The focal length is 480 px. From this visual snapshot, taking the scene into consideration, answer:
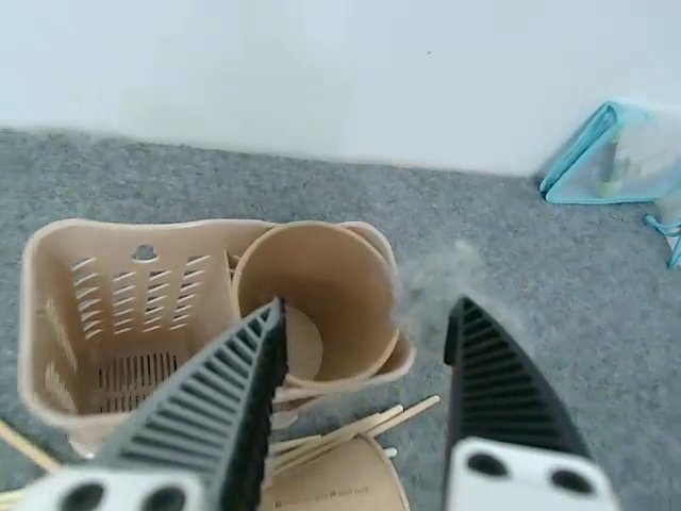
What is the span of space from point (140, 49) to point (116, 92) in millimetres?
40

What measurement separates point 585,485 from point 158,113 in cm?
41.3

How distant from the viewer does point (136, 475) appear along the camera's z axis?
7.5 centimetres

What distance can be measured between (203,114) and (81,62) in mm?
98

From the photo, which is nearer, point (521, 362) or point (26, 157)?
point (521, 362)

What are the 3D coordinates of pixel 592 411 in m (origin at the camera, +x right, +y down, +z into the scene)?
(0.230, 0.139, 0.428)

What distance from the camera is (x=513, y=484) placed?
71 millimetres

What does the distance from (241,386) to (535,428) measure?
5.6 centimetres

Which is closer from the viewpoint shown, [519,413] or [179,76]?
[519,413]

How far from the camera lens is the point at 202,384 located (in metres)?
0.099

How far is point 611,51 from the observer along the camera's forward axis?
46.1cm

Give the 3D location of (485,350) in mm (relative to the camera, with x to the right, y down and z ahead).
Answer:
(35, 22, 109)

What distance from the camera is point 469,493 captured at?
7.0 cm

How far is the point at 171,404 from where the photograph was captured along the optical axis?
0.093 m

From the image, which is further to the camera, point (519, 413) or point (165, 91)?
point (165, 91)

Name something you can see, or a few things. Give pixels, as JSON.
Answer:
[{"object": "paper cup", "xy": [320, 267]}]

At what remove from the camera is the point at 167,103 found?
406mm

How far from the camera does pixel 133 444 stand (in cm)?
8.4
